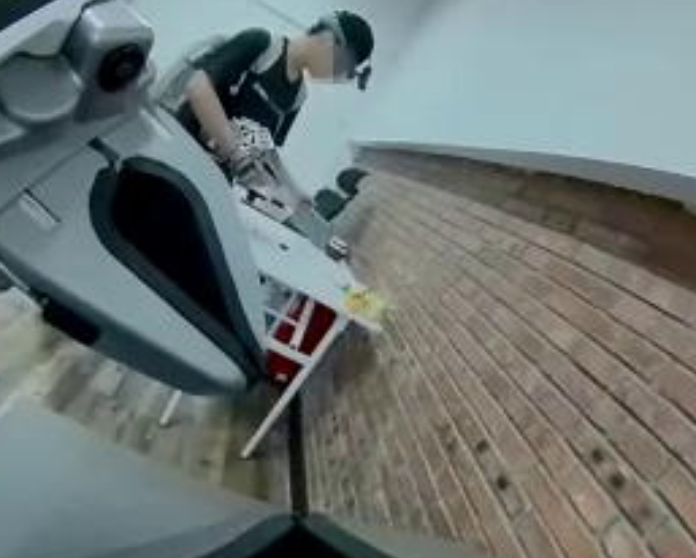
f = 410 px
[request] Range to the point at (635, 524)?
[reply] 19.4 in.
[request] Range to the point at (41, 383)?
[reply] 45.1 in.
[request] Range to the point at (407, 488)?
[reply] 37.9 in.
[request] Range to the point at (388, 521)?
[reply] 37.3 in.
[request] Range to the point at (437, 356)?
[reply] 46.3 in.
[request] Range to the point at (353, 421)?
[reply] 54.3 in.
